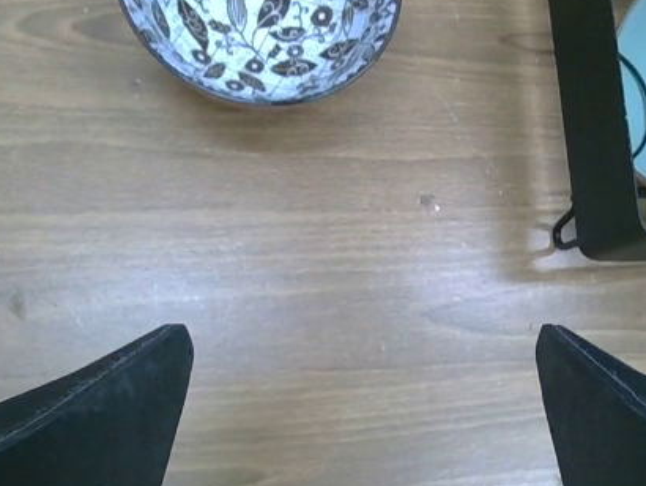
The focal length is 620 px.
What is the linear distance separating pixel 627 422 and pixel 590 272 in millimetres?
244

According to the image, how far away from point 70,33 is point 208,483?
216mm

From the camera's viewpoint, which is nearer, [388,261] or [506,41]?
[388,261]

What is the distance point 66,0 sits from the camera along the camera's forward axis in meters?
0.306

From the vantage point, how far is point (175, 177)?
0.975 feet

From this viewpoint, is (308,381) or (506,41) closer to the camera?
(308,381)

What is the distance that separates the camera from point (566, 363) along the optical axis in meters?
0.122

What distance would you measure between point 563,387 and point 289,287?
0.183 metres

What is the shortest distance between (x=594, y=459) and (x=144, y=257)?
0.227m

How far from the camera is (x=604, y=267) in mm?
315

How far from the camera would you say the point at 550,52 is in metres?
0.334

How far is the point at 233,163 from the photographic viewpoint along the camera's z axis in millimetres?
302

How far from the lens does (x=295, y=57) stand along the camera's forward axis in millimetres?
302

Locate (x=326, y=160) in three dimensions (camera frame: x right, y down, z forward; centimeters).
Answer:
(0.3, -4.1, 30.8)

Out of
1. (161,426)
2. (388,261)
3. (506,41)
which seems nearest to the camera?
(161,426)

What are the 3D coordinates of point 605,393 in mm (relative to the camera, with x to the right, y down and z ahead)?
(48, 25, 99)

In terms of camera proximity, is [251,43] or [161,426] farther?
[251,43]

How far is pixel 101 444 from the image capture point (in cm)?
10.8

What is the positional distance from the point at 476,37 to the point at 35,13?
0.715ft

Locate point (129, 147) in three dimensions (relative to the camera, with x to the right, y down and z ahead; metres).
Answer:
(-0.089, -0.044, 0.297)

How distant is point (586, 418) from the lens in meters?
0.108

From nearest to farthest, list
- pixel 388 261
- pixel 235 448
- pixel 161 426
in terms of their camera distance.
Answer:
pixel 161 426 < pixel 235 448 < pixel 388 261

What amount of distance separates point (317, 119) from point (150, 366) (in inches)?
8.01
